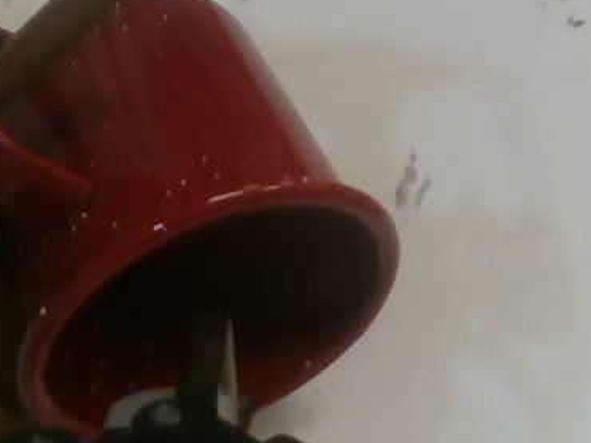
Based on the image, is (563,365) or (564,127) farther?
(564,127)

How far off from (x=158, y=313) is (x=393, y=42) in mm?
166

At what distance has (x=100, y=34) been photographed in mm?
243

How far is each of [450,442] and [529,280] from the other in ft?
0.21

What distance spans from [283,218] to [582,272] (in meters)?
0.12

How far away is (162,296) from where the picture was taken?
0.959 feet

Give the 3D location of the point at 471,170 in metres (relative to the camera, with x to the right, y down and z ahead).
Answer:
(0.066, -0.019, 0.360)

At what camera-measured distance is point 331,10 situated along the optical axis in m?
0.40

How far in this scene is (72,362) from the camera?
0.830 feet

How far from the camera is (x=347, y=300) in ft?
0.88

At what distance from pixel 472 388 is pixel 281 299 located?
7.8cm

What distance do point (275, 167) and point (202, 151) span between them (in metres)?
0.02

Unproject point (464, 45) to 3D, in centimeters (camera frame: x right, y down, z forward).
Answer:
(6.9, -7.2, 38.9)

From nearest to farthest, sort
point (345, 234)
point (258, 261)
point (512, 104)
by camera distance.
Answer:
point (345, 234) < point (258, 261) < point (512, 104)

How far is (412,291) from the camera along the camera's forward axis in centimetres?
33.8

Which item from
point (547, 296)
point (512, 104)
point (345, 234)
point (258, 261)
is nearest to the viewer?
point (345, 234)

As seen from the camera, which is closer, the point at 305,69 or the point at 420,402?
the point at 420,402

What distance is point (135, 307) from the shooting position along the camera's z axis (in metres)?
0.29

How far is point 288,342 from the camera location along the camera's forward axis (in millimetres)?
279

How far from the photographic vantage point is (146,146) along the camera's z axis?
21.9 cm

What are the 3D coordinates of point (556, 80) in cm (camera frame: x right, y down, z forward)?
(10.2, -5.6, 37.8)

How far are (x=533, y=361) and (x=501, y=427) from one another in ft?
0.08

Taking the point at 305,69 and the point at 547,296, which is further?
the point at 305,69
